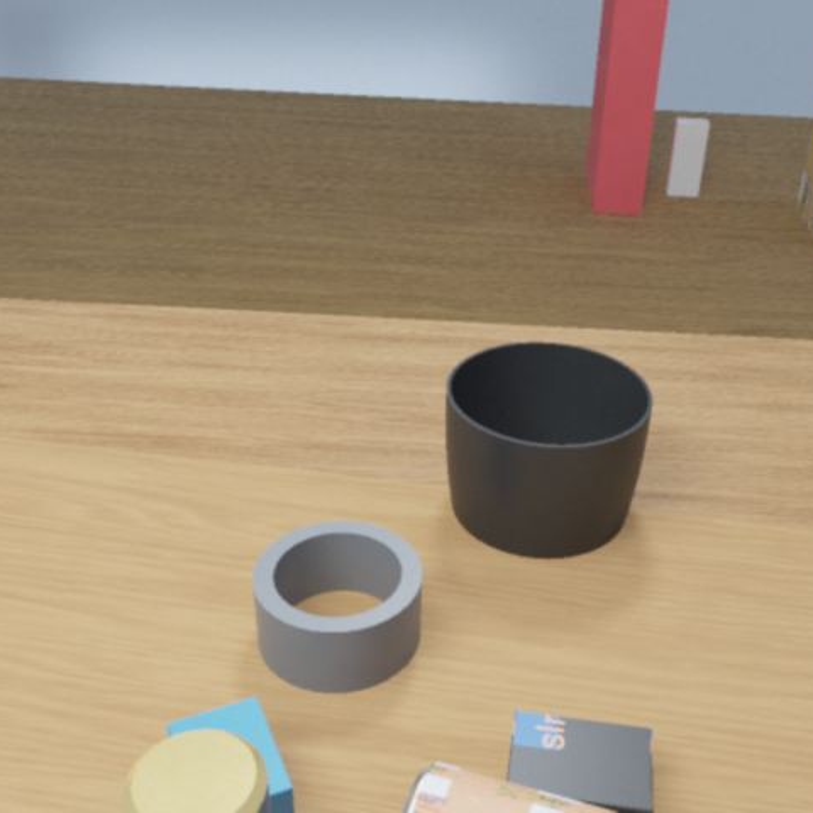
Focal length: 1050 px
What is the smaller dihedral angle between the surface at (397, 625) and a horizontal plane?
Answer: 89°
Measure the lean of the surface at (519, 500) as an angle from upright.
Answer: 3°
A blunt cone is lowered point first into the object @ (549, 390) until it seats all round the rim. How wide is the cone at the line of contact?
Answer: 5.3 in
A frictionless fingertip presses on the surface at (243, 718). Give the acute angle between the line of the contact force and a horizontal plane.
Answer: 90°
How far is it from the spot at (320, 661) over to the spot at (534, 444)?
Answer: 7.3 in
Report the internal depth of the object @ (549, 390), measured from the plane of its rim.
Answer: 3.5 in
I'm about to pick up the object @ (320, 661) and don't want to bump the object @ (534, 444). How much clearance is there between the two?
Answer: 2.8 in
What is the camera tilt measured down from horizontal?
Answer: 32°
